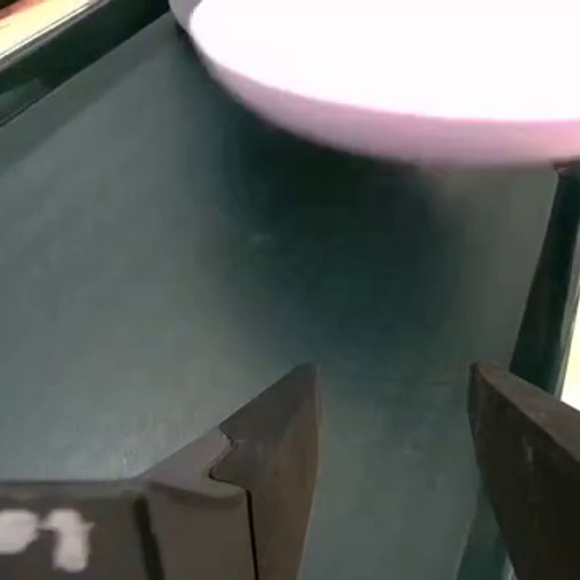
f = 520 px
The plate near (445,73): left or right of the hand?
Right.
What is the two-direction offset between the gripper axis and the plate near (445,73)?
Right: 1.6 in / up: 2.9 in.
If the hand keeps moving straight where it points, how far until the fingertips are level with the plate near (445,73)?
About 8.7 in.
